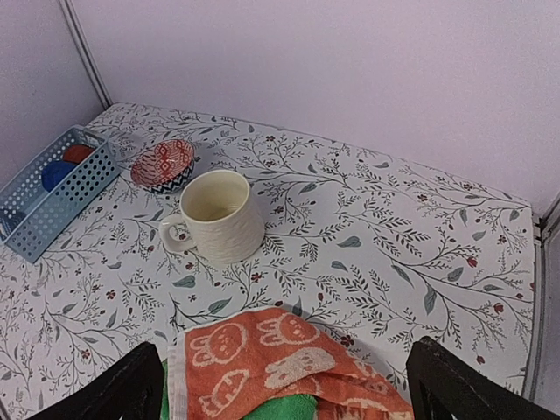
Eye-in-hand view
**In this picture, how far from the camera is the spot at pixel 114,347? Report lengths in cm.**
31.7 cm

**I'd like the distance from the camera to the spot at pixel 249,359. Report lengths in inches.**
10.2 in

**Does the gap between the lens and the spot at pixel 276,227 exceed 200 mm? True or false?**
true

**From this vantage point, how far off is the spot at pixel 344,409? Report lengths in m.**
0.239 m

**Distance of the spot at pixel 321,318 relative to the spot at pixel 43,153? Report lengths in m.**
0.693 m

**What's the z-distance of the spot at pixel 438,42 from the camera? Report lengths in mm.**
315 mm

